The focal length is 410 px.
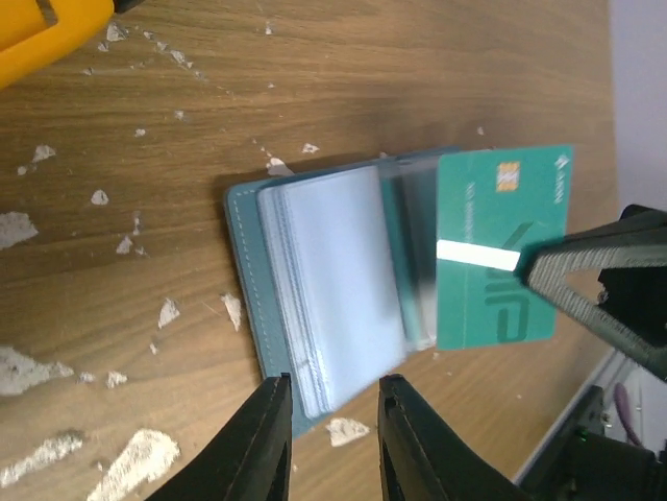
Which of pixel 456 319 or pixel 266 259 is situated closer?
pixel 266 259

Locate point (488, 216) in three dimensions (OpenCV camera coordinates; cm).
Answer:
(6.2, -1.5, 16.3)

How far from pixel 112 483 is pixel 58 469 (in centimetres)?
1.7

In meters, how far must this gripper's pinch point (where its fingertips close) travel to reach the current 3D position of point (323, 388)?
0.076

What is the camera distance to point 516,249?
0.168m

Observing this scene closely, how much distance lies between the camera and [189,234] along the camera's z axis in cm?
14.1

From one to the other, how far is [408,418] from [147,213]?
103mm

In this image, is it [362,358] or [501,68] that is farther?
[501,68]

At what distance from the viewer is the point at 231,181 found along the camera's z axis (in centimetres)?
15.2

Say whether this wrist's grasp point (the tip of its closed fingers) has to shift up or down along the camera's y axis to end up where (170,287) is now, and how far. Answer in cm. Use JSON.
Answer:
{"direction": "up", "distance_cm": 2.3}

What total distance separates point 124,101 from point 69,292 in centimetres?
6.0

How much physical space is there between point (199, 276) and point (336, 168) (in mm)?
75

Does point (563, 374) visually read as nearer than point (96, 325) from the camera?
No

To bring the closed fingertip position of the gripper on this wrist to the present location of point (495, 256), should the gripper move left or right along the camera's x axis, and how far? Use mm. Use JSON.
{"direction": "right", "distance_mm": 67}

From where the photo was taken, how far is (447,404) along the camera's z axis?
254 millimetres

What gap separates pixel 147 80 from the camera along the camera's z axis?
130 millimetres

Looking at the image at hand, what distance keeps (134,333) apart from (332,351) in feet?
0.255

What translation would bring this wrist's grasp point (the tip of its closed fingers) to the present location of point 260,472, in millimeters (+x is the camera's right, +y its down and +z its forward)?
(-13, 3, -26)

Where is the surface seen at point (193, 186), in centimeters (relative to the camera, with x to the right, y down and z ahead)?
(-4.8, -2.4, 14.2)

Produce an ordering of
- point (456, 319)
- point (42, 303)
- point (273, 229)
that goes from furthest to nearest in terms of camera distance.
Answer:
1. point (456, 319)
2. point (273, 229)
3. point (42, 303)

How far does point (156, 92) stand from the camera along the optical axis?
132mm

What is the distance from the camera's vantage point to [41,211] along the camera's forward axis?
0.112 m

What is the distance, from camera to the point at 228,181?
0.151 metres

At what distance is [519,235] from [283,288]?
3.83 inches

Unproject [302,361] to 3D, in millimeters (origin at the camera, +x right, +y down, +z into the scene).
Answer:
(-12, 42, 163)

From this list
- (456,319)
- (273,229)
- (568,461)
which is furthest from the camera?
(568,461)

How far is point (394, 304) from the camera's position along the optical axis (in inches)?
7.68
